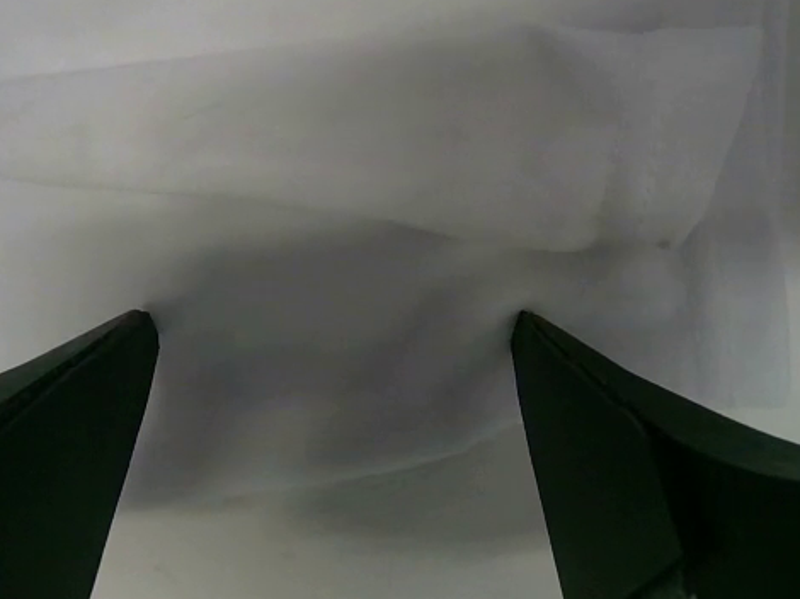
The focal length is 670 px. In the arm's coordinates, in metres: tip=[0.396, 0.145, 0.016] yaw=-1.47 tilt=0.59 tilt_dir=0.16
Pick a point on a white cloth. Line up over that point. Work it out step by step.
White cloth: at (91, 50)
Going straight down, the gripper lands at: (334, 325)
Gap right in the image ≈ -0.049 m
Gap up in the image ≈ 0.059 m
Image right, in the arm's axes = (cos(yaw), sin(yaw)) = (cos(-1.47), sin(-1.47)) = (0.101, -0.995)
Image up, in the arm's axes = (-sin(yaw), cos(yaw)) = (0.995, 0.101)
Move = gap right * image right + gap up * image up = -0.049 * (0.101, -0.995) + 0.059 * (0.995, 0.101) = (0.054, 0.055) m
Target = tip + move = (0.396, 0.145) + (0.054, 0.055) = (0.450, 0.200) m
Length of the move = sqrt(0.054^2 + 0.055^2) = 0.077 m
Lined up before the move (within 0.02 m)? 0.077 >= 0.02, so no
